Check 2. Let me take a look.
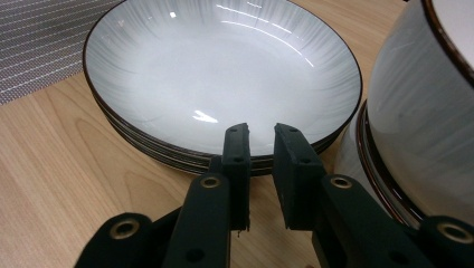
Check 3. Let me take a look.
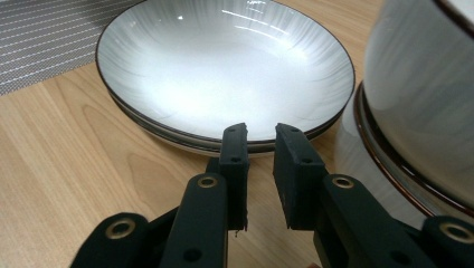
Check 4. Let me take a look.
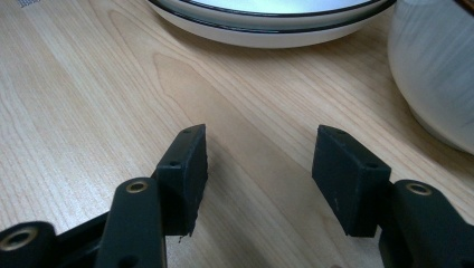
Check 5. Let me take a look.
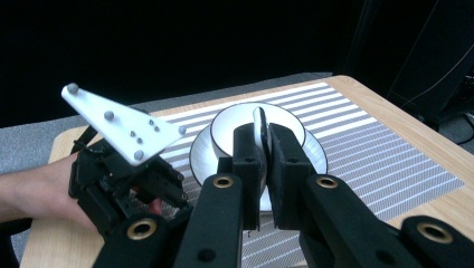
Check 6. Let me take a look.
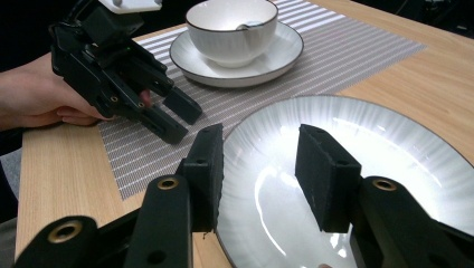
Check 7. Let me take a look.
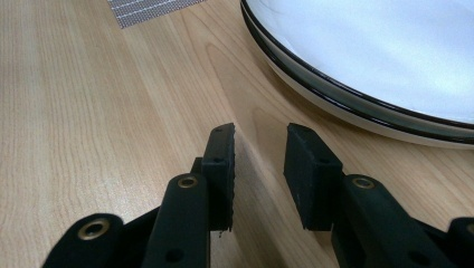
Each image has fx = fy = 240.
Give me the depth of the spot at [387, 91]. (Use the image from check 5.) That's 1249 millimetres.
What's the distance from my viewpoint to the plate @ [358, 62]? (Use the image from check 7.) It's 127 millimetres away.
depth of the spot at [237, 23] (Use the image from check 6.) It's 344 millimetres away.
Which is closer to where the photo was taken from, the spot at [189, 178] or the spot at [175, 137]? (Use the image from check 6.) the spot at [189, 178]
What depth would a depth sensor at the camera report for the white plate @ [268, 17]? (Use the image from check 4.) Close to 102 millimetres.
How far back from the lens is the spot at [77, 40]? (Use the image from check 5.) Roughly 1048 millimetres.
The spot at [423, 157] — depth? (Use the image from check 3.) Estimated at 74 millimetres.
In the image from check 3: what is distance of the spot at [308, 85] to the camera Looks like 191 millimetres.
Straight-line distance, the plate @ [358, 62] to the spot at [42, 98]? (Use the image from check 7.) I get 175 millimetres.
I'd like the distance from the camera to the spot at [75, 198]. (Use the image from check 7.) 107 millimetres or so.
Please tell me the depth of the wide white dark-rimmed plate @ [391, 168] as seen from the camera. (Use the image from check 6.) 195 millimetres.
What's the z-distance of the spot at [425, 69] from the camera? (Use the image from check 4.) I'd say 80 millimetres.
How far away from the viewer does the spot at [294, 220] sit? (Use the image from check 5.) The spot at [294, 220] sits about 82 millimetres away.
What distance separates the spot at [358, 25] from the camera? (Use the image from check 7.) Roughly 141 millimetres from the viewpoint.
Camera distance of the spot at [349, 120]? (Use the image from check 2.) Its depth is about 134 millimetres.
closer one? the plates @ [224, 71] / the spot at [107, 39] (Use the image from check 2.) Closer: the spot at [107, 39]
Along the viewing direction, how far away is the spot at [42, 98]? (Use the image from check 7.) Looks like 137 millimetres.
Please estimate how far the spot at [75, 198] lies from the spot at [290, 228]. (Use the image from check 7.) My estimate is 94 millimetres.
